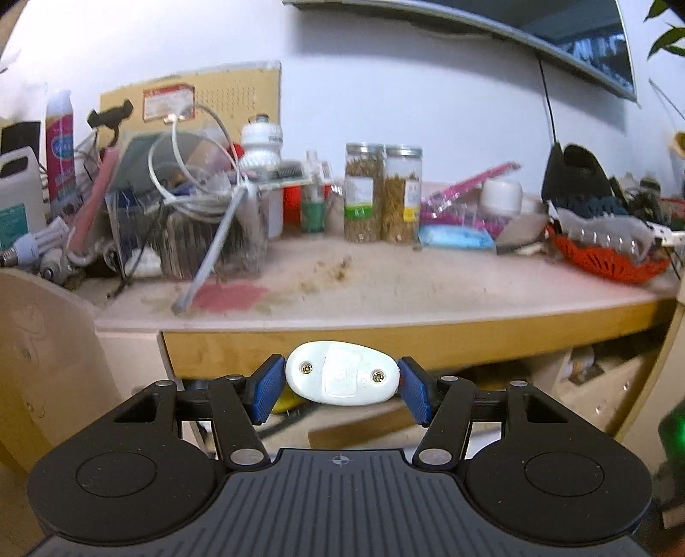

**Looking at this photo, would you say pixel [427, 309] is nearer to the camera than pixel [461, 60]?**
yes

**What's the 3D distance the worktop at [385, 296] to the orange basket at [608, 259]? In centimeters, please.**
31.8cm

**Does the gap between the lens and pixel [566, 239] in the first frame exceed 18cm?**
yes

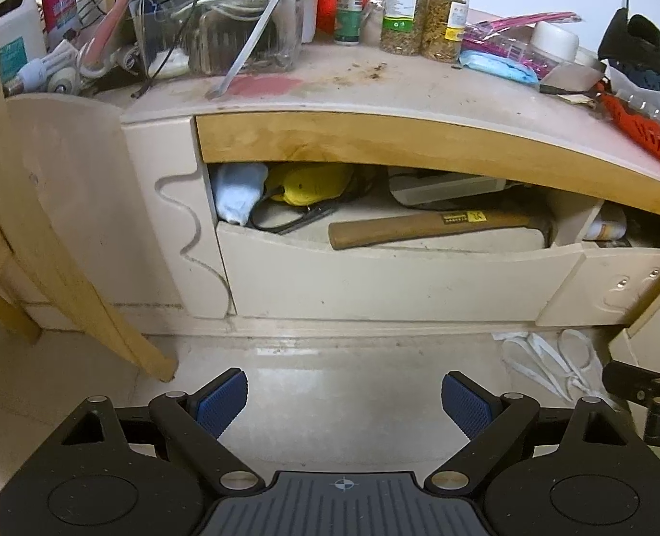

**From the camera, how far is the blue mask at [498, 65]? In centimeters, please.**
39.7cm

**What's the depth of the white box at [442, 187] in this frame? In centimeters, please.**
41.1cm

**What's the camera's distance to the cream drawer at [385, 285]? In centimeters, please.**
41.5cm

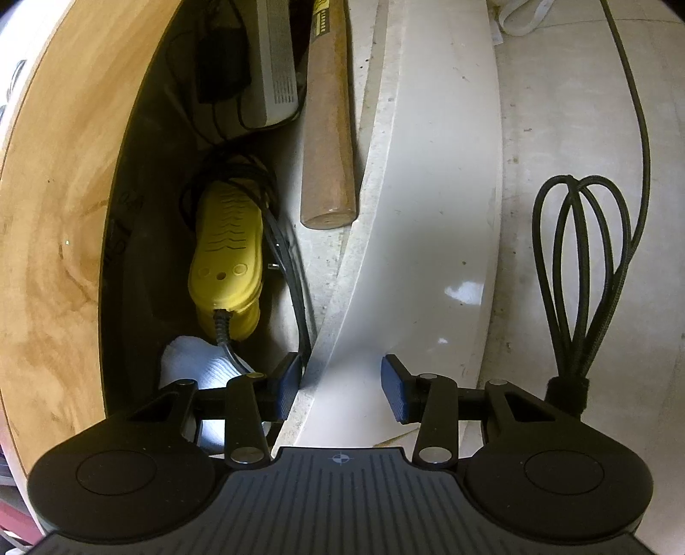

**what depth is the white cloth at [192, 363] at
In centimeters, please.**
15.6cm

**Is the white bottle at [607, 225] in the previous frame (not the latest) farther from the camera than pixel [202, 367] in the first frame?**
yes

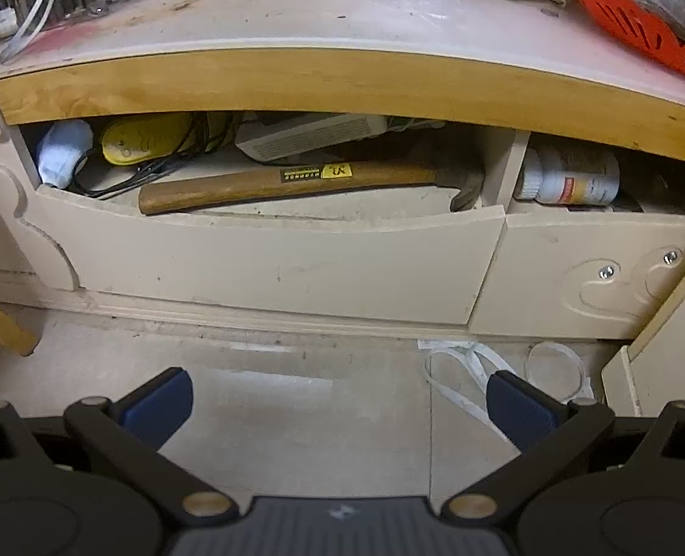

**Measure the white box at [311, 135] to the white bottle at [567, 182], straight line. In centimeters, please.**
23.6cm

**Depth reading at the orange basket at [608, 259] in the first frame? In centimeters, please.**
30.9cm

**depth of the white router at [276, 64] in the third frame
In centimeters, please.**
18.7cm

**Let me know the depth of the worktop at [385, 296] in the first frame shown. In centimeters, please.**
28.7cm

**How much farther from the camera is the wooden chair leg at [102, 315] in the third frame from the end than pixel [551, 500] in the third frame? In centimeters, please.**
26.9cm

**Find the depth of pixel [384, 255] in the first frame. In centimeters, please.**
39.8cm

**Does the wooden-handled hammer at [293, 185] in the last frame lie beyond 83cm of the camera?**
no

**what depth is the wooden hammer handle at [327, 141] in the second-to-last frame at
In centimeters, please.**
14.7cm

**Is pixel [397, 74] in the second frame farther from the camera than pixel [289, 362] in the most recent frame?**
no

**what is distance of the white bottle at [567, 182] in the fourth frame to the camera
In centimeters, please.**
36.6cm

